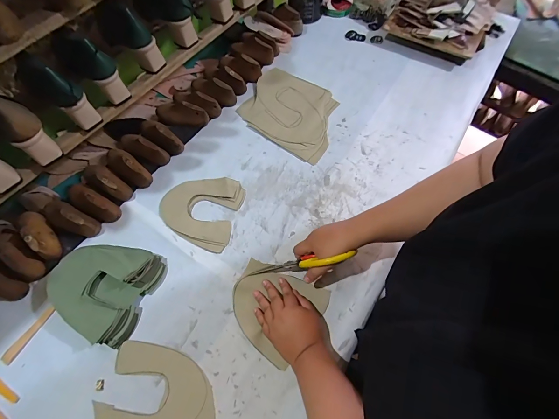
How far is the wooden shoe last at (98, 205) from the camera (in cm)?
60.9
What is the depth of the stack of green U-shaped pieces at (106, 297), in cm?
53.8
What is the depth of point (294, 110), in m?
0.74
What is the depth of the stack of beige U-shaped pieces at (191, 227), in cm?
62.6
